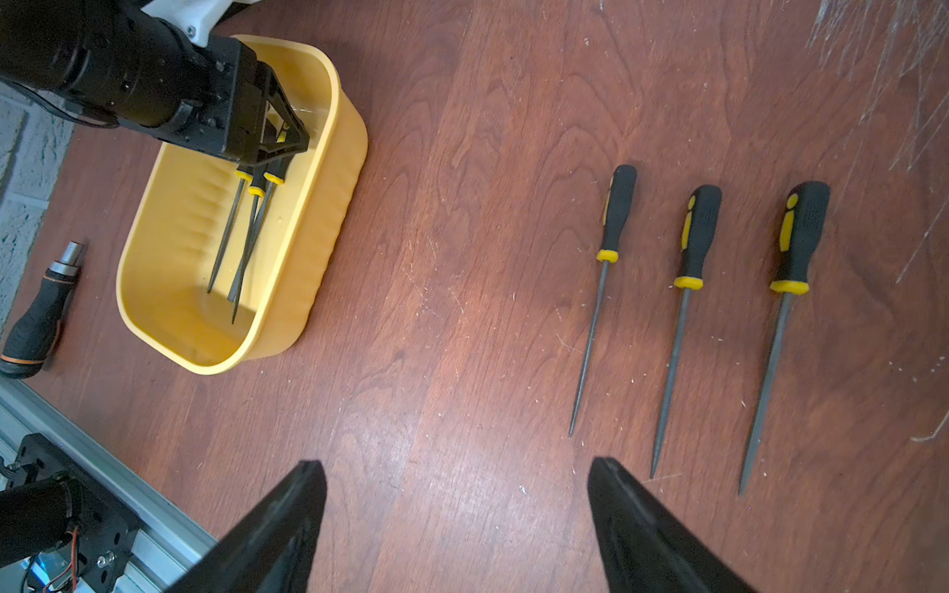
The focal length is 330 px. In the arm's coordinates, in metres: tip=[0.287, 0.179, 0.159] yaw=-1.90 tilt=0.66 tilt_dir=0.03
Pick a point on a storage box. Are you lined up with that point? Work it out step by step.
Storage box: pixel (329, 221)
Going straight down, the gripper lands at: (517, 400)
Gap right in the image ~ -0.147 m
Gap up in the image ~ 0.130 m
Image right, in the arm's axes = (cos(yaw), sin(yaw)) = (cos(-1.90), sin(-1.90)) = (-0.323, -0.946)
Image up, in the arm's axes = (-sin(yaw), cos(yaw)) = (0.946, -0.323)
Move = gap right * image right + gap up * image up = -0.147 * (-0.323, -0.946) + 0.130 * (0.946, -0.323) = (0.170, 0.097) m
New position = tip + move = (0.287, 0.179) + (0.170, 0.097) = (0.457, 0.276) m
Length of the move = sqrt(0.170**2 + 0.097**2) = 0.196 m
Lined up (within 0.02 m)? 0.196 >= 0.02, so no
